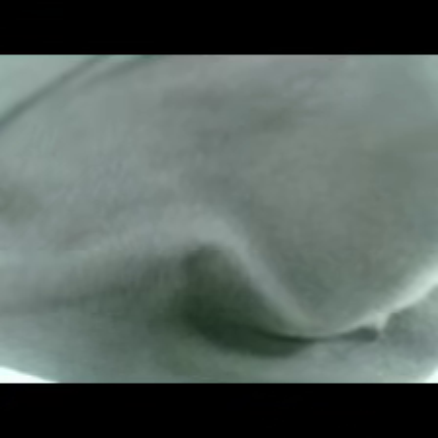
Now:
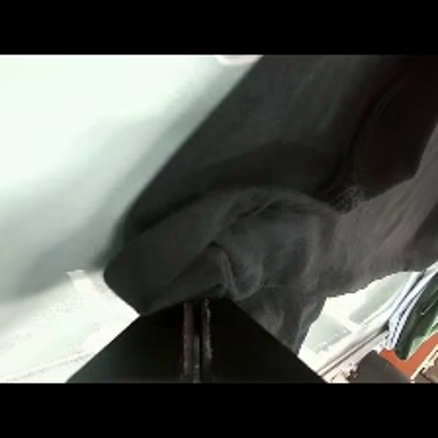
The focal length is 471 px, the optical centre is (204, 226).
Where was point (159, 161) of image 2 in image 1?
out of view
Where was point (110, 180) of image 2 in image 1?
out of view
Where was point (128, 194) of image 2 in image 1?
out of view
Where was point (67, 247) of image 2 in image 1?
out of view
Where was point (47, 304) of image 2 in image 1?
out of view
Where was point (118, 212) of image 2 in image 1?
out of view
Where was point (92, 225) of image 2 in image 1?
out of view
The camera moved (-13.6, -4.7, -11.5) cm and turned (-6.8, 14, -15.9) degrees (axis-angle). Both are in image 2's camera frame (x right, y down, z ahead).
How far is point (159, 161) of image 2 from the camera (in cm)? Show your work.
Same point in image 1: out of view, so can't triangulate
Depth: about 14.1 cm
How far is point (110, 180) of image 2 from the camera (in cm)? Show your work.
Same point in image 1: out of view, so can't triangulate
Depth: about 13.2 cm
